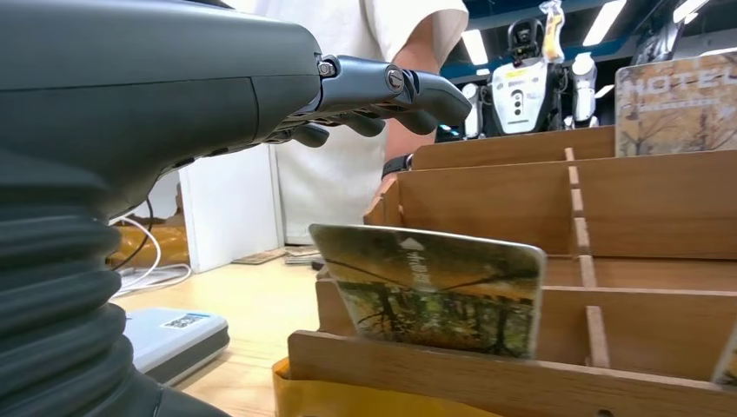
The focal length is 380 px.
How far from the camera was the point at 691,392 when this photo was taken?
0.267 ft

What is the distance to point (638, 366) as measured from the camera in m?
0.105

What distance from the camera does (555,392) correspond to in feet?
0.304

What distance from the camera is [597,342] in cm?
9.6

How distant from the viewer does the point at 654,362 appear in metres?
0.104

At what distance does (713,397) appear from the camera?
0.080 metres

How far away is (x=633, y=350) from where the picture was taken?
105 mm
